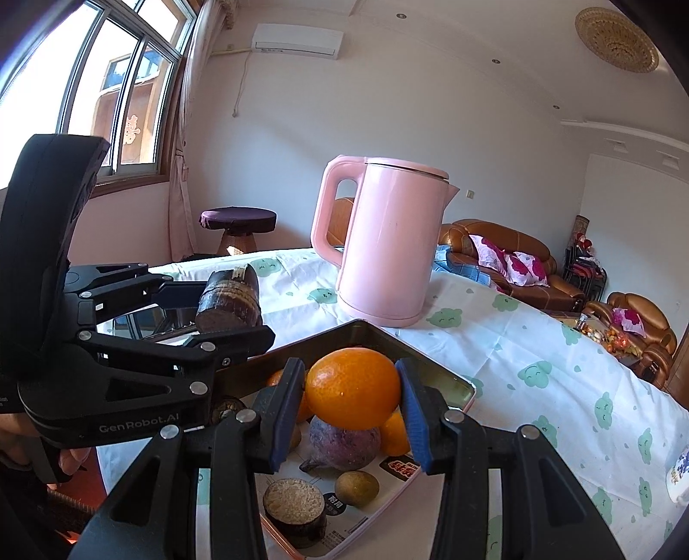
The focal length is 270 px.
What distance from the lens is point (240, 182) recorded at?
82.32 inches

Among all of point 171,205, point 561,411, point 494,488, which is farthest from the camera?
point 171,205

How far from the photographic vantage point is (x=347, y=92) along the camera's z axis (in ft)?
6.273

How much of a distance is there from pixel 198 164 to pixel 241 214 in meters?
0.767

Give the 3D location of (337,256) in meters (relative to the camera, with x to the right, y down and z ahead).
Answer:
(-0.016, -0.061, 0.405)

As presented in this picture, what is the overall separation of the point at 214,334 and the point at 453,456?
113mm

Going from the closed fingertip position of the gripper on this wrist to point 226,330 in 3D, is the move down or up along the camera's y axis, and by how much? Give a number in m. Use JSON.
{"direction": "up", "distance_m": 0.019}

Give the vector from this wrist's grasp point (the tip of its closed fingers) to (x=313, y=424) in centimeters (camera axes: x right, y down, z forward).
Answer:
(-2.4, 5.0, 3.5)

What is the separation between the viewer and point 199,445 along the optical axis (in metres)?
0.060

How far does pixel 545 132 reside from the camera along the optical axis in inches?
91.77

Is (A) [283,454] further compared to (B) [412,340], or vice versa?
(B) [412,340]

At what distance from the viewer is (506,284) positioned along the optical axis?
2021 mm

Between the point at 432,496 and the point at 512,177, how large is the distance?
3.506 meters

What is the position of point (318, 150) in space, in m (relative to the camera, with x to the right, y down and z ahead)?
(-0.267, -1.317, 2.119)

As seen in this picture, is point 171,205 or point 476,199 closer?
point 171,205

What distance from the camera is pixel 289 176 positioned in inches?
85.44

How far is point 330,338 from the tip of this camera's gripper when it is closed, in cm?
13.6

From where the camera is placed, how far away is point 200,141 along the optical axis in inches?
71.61

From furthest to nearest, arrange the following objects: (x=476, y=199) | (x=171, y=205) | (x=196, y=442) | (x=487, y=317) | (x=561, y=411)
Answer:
1. (x=476, y=199)
2. (x=171, y=205)
3. (x=487, y=317)
4. (x=561, y=411)
5. (x=196, y=442)

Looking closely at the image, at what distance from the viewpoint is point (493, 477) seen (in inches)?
6.27

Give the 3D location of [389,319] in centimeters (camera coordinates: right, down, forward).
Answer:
(6.0, 3.3, 37.2)

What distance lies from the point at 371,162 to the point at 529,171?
11.575 feet

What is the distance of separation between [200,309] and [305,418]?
4.67 inches

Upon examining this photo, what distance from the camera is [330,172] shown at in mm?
347

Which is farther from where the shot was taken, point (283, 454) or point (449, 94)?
point (449, 94)

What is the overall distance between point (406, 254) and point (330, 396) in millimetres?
280

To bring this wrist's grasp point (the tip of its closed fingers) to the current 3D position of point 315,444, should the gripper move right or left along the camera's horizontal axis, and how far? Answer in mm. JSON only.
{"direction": "left", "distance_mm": 23}
